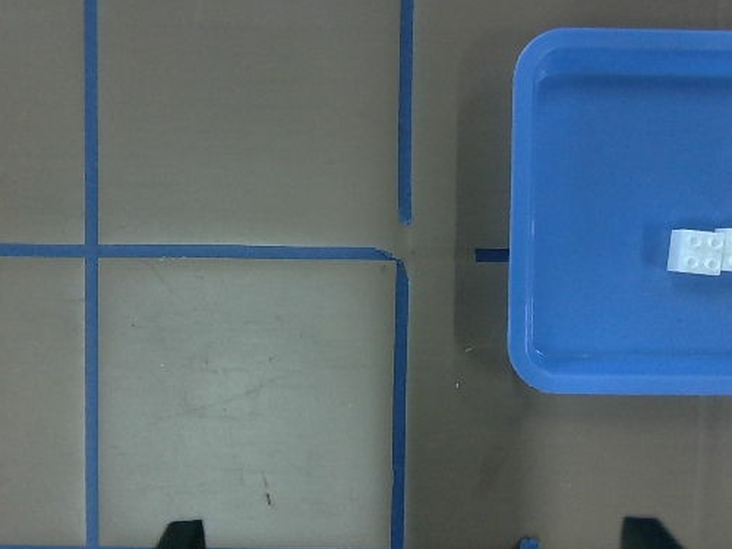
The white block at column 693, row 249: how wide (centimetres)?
3.7 cm
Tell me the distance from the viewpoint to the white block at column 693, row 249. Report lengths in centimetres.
50.5 cm
